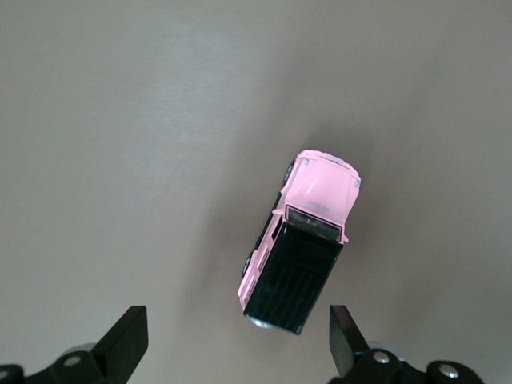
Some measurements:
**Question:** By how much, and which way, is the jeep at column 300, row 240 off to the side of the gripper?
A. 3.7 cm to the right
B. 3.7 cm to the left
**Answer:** A

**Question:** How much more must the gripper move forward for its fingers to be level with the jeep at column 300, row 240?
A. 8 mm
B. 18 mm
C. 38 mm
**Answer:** C

